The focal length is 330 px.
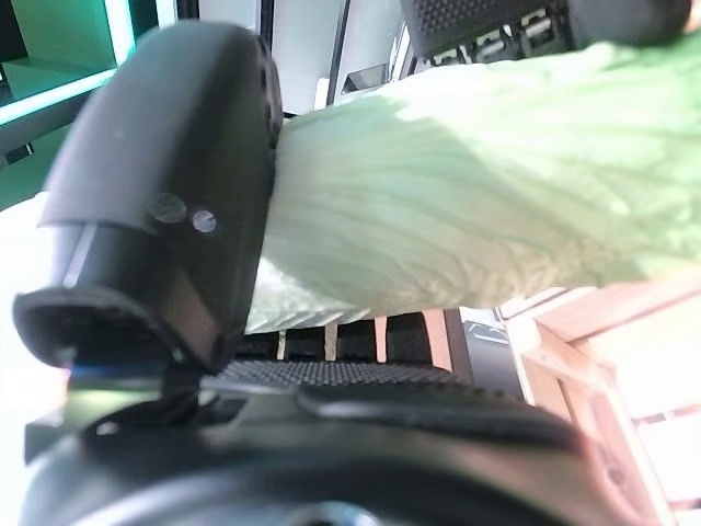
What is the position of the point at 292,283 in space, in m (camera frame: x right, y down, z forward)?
(-0.008, 0.006, 0.088)

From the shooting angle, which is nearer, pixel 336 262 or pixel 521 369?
pixel 336 262

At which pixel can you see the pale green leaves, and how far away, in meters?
(460, 209), 0.085 meters

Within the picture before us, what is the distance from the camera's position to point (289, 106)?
2.022 m

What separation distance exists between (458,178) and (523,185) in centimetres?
1.6

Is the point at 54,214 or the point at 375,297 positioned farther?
the point at 375,297

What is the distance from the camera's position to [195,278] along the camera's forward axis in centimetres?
5.2

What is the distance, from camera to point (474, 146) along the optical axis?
0.083 m

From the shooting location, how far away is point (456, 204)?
0.085m

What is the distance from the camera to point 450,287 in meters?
0.092

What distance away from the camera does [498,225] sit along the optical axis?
8.6 cm

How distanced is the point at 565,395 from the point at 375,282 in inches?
13.03

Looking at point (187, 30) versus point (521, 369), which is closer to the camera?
point (187, 30)

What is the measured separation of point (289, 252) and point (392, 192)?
3.1 centimetres

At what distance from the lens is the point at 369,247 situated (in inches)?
3.37

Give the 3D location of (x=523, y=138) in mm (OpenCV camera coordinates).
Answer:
(49, -31, 81)

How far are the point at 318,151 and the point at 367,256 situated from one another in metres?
0.031

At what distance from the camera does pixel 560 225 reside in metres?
0.084
